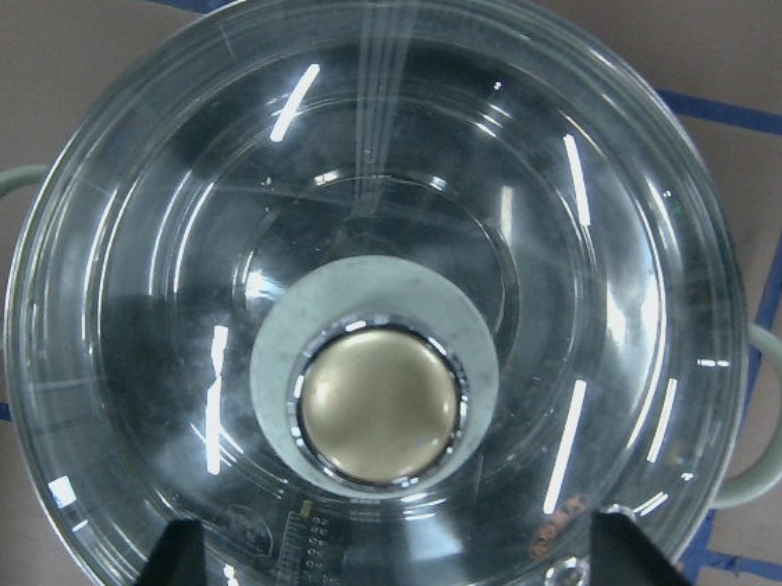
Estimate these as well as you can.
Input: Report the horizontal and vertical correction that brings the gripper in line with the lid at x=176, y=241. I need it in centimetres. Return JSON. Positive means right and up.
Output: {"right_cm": -7.5, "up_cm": 6.9}
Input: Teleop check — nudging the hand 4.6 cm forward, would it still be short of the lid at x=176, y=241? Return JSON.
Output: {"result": true}
